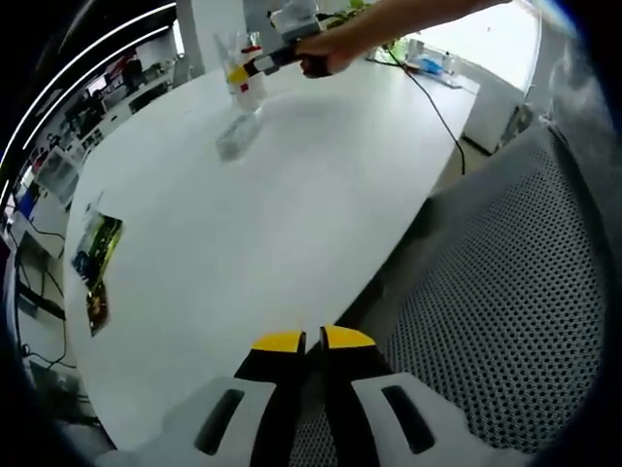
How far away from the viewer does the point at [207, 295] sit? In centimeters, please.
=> 15.5 centimeters
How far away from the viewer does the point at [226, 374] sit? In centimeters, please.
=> 12.1 centimeters
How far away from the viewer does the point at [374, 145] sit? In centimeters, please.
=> 26.3 centimeters
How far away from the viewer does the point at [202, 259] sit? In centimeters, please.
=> 17.4 centimeters
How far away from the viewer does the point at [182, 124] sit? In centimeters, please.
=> 35.3 centimeters
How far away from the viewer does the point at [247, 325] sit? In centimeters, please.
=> 14.3 centimeters
